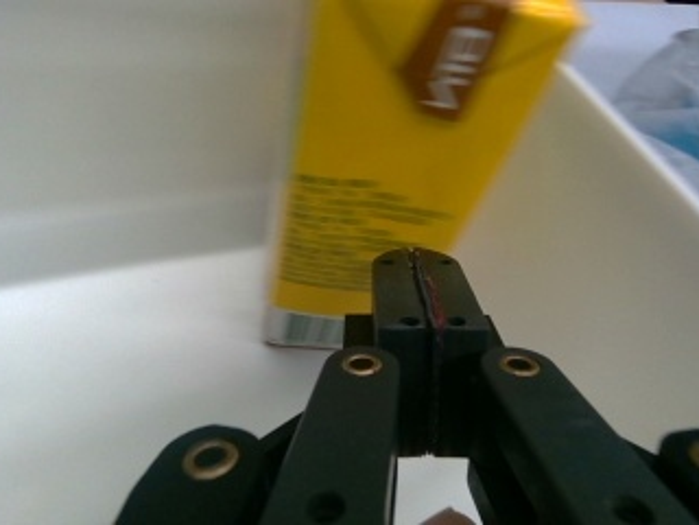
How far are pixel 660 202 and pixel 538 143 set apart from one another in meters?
0.038

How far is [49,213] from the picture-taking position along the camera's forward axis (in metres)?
0.149

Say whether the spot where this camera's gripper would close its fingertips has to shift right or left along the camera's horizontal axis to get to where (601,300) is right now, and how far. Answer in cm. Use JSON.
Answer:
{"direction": "right", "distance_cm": 5.3}

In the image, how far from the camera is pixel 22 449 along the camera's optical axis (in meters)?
0.114

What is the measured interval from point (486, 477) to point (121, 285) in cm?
12.0

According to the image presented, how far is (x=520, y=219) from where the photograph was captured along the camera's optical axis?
5.63 inches

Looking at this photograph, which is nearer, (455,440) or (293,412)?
(455,440)

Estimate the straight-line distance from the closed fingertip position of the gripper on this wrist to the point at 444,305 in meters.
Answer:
0.029

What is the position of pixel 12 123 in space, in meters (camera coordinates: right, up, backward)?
(-0.089, 0.037, -0.126)

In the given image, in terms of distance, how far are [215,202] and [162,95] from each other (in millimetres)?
43

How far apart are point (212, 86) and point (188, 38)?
1.5 centimetres

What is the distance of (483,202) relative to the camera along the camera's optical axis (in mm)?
155

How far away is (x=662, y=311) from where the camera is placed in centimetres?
10.9

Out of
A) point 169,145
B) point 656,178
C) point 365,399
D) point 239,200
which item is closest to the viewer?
point 365,399

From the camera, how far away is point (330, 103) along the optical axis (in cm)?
9.0

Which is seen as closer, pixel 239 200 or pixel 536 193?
pixel 536 193

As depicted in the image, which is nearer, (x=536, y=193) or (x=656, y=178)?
(x=656, y=178)

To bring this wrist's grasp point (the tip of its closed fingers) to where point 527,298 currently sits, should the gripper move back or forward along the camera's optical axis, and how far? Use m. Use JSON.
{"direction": "forward", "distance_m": 0.034}

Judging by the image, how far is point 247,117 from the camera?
15.1 cm

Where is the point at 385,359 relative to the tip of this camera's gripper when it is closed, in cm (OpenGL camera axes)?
(-0.9, -0.8, 4.1)

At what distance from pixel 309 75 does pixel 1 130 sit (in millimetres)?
94

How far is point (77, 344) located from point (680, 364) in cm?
15.4

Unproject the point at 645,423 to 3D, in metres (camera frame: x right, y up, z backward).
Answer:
(0.075, -0.041, -0.117)

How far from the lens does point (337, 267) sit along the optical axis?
104mm

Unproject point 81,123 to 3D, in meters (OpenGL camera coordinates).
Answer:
(-0.075, 0.039, -0.133)

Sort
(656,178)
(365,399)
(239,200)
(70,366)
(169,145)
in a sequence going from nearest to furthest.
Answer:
(365,399) → (656,178) → (70,366) → (169,145) → (239,200)

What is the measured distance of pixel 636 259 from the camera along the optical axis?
0.371 ft
